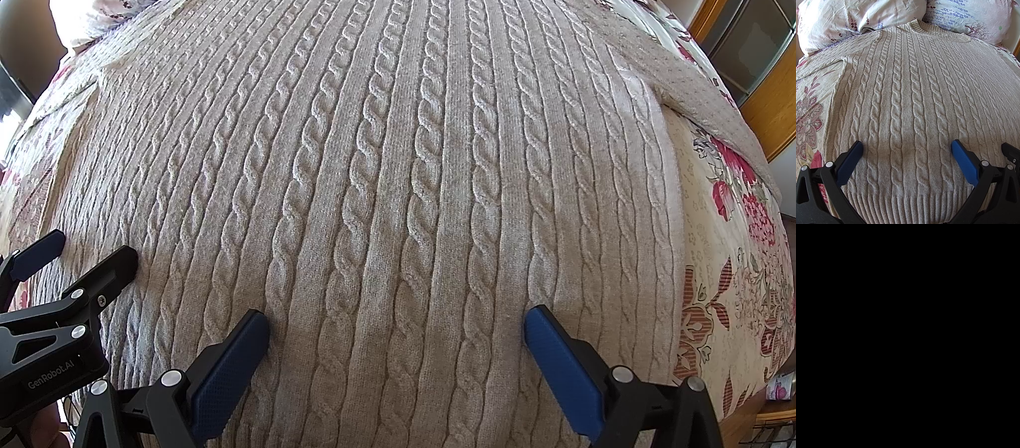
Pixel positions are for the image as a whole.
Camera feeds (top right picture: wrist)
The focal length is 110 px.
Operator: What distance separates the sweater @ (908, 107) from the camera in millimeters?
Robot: 126
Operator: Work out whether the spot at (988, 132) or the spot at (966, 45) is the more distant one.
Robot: spot at (966, 45)
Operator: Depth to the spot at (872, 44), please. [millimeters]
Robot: 213
